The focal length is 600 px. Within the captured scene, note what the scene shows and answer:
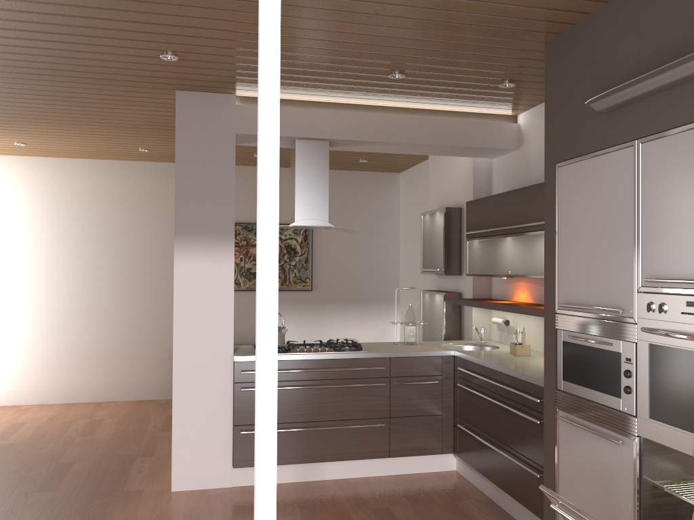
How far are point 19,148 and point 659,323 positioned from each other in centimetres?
607

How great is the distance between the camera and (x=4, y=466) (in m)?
4.50

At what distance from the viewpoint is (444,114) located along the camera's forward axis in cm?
453

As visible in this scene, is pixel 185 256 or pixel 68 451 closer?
pixel 185 256

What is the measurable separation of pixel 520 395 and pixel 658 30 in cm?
203

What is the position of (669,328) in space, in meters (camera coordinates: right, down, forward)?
(1.23, 0.26, 2.30)

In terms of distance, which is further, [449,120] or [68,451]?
[68,451]

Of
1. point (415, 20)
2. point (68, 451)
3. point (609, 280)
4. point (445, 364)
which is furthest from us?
point (68, 451)

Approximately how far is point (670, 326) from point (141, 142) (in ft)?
16.2

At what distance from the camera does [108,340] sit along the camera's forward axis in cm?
670

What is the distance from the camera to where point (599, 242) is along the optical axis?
2.74m

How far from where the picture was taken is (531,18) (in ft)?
9.38

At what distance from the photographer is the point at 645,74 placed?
2249mm

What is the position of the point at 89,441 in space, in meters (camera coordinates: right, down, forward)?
(-2.21, 1.56, 5.17)

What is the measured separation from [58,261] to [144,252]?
0.90 metres

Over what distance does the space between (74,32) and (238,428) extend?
2.59m

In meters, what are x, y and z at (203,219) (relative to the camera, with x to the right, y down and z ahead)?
(-0.98, -0.28, 4.09)

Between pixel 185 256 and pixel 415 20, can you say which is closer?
pixel 415 20

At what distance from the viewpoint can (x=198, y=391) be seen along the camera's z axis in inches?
160

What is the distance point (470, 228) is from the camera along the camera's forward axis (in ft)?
15.5

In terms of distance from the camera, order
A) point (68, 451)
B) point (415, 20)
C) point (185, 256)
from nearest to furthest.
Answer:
point (415, 20) < point (185, 256) < point (68, 451)

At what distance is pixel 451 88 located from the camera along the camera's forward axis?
397 centimetres

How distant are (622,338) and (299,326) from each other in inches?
195
